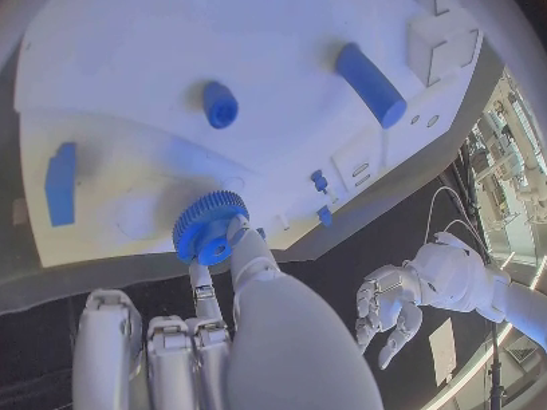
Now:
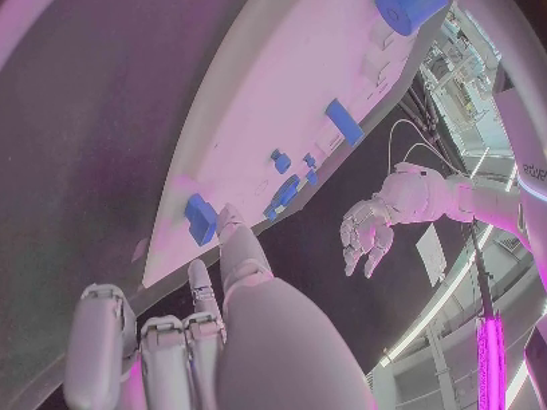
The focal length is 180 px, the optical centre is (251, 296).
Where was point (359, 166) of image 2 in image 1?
[385, 235]
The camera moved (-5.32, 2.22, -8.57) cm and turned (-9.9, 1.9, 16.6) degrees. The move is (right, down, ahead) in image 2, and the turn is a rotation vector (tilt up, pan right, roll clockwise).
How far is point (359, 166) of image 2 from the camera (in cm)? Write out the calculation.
Same point in image 1: (385, 235)
Lens distortion: too large to triangulate
Depth ≈ 66.4 cm
